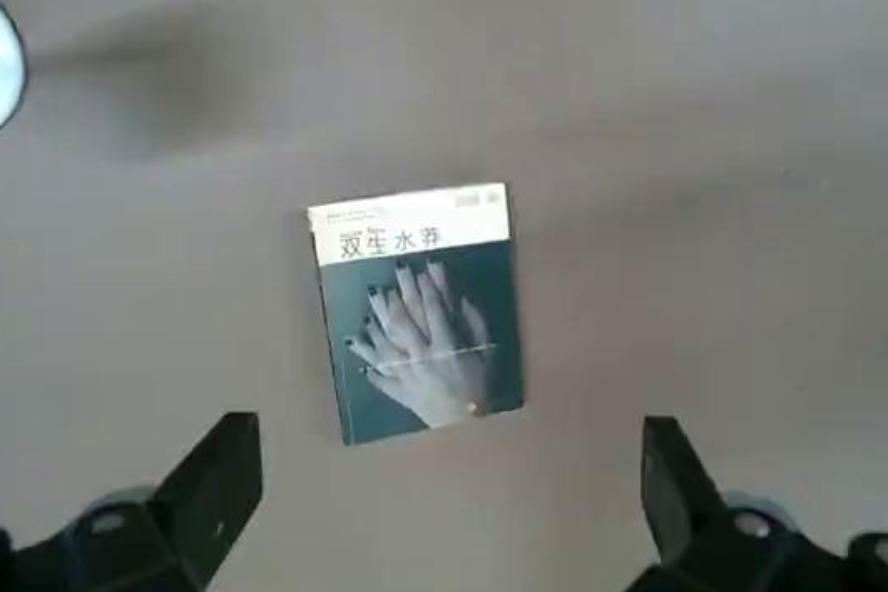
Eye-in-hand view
To line the gripper up with the book seen at column 417, row 285, it needs to move 6.1 cm left.
In the gripper's forward direction, the gap from the tips to the book seen at column 417, row 285 measures 39.6 cm.
